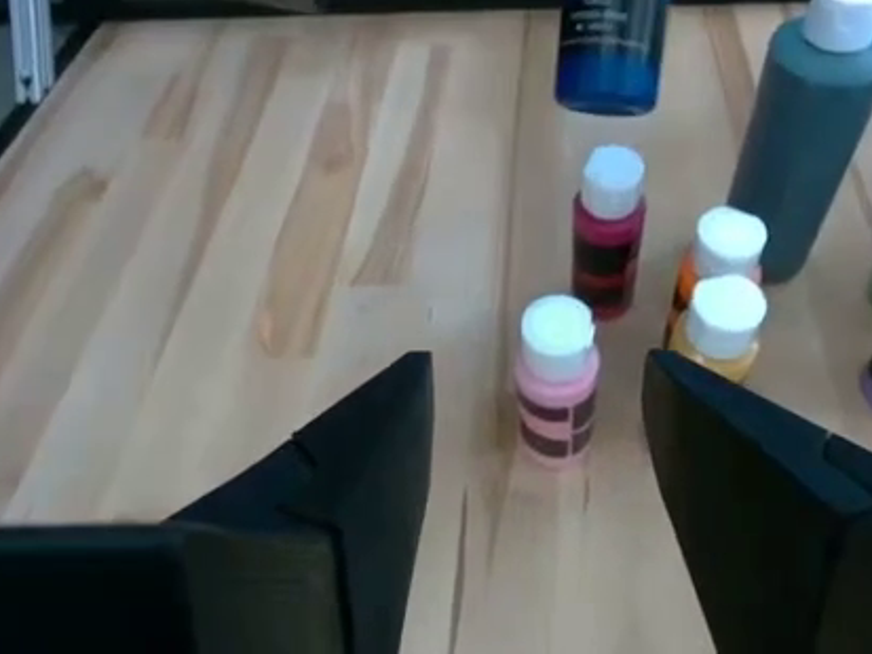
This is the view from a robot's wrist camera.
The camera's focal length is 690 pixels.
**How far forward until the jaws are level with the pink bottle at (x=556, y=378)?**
130 mm

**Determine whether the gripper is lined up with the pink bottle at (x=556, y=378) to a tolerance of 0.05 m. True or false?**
False

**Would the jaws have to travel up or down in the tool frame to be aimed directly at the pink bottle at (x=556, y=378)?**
Down

